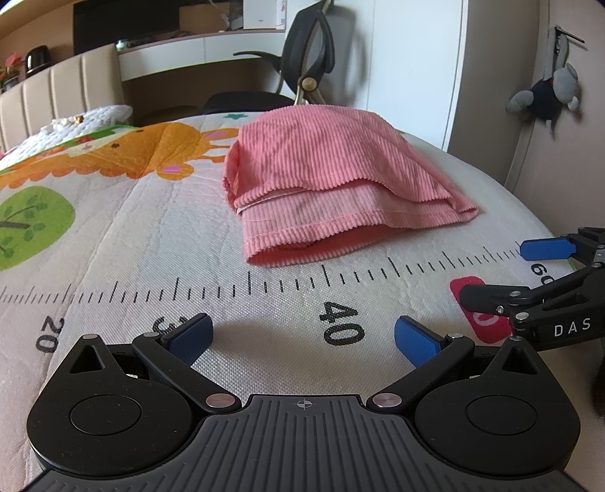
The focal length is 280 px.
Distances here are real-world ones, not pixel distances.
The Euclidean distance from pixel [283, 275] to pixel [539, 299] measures 15.6 cm.
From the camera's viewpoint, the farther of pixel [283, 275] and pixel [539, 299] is pixel [283, 275].
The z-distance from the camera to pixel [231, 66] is 150.8 cm.
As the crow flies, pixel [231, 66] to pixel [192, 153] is 158.7 cm.
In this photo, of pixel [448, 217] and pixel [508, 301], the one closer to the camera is pixel [508, 301].
